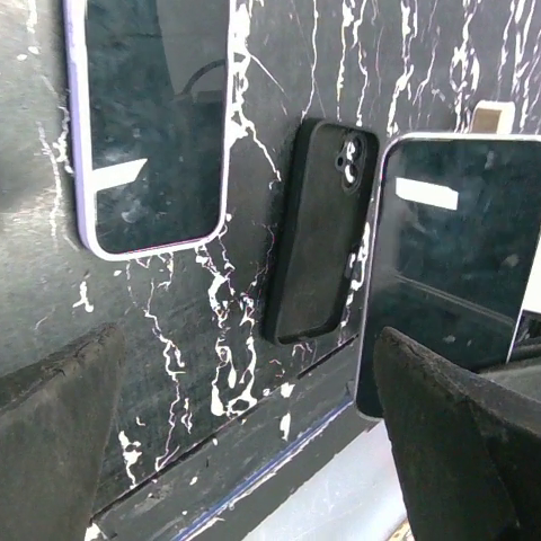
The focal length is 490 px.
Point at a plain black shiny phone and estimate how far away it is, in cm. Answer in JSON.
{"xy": [464, 183], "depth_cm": 20.0}
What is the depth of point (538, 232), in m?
0.20
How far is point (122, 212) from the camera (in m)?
0.21
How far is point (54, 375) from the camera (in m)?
0.10
